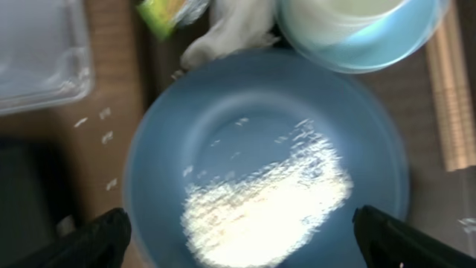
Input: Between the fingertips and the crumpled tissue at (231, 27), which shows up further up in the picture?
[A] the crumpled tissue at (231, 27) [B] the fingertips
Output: [A] the crumpled tissue at (231, 27)
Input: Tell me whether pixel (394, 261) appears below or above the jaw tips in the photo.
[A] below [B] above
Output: [A] below
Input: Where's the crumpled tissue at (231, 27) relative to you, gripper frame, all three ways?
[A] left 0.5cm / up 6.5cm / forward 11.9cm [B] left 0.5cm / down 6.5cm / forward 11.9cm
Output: [A] left 0.5cm / up 6.5cm / forward 11.9cm
